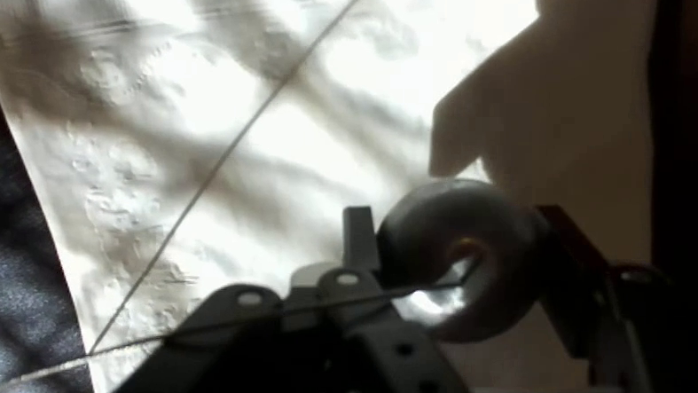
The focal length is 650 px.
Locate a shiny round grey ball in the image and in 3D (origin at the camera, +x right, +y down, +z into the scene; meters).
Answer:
[453, 202], at (0.023, 0.001, 0.147)

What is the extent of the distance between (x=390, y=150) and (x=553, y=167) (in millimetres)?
44

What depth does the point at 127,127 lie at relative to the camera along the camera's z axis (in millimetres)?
171

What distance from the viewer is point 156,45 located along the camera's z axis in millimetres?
165

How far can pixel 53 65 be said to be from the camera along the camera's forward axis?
0.163 m

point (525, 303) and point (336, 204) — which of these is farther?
point (336, 204)

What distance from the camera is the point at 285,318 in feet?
0.398

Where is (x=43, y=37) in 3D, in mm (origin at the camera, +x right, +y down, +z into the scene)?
(-77, -40, 161)

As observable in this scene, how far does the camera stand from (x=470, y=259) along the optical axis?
0.145m

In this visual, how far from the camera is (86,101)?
0.548 feet

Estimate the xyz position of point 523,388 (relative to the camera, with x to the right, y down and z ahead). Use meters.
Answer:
(0.052, 0.057, 0.197)

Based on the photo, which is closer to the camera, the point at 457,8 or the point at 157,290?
the point at 457,8

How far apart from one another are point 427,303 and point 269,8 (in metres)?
0.083

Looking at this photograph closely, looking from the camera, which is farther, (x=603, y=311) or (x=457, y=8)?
(x=457, y=8)

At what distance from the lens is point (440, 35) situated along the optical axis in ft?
0.544

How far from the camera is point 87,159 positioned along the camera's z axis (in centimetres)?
17.3

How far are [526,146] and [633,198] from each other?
0.033m
